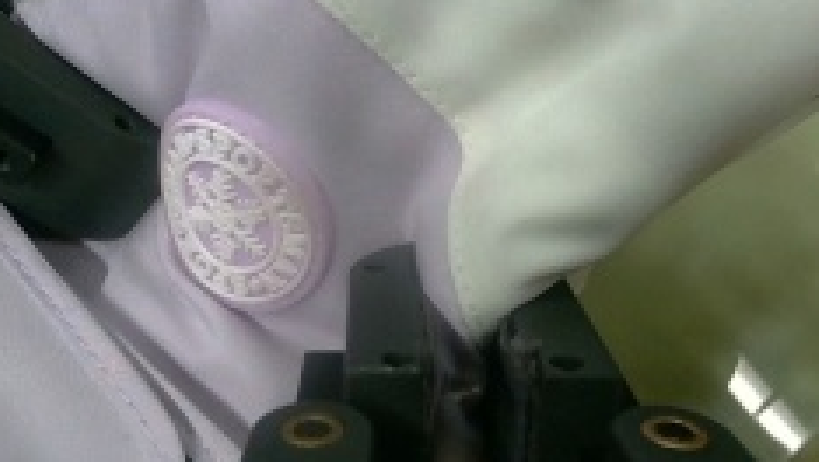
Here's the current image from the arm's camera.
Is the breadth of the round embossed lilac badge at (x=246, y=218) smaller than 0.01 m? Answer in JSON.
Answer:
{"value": false}
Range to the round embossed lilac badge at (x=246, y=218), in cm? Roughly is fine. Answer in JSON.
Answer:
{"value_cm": 9}
